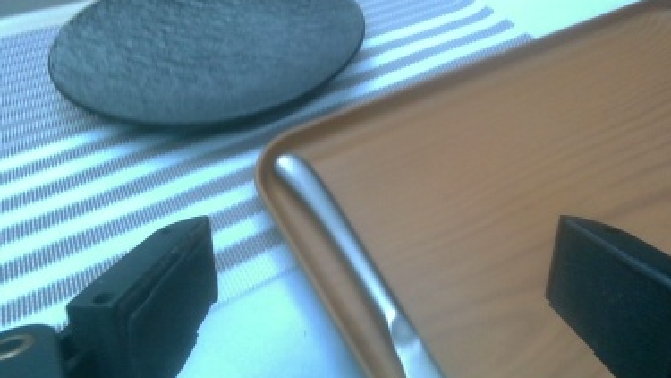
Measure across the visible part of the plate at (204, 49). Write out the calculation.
Physical span ≈ 19.1 cm
Opposite edges: (49, 60), (351, 60)
Span in pixels = 351 - 49 = 302 px
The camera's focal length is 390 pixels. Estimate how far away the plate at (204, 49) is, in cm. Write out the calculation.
Distance from the camera = focal length · physical span / span in pixels = 390 · 19.1 / 302 = 24.7 cm
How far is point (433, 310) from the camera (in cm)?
16.3
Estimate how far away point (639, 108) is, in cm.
24.5
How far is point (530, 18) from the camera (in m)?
0.320
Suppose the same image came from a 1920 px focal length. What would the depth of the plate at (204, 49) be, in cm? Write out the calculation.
Distance from the camera = focal length · physical span / span in pixels = 1920 · 19.1 / 302 = 121.4 cm
